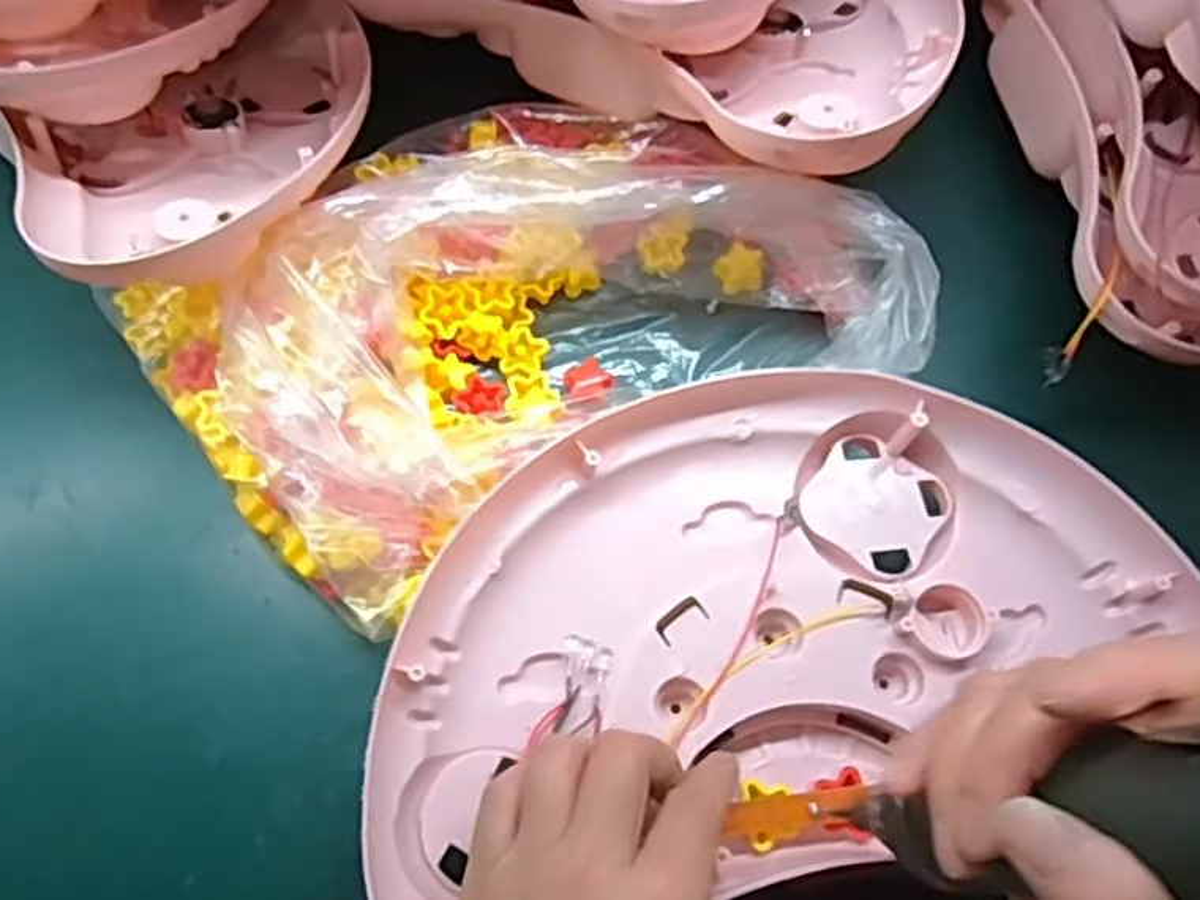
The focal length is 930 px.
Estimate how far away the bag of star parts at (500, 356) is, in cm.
44.7
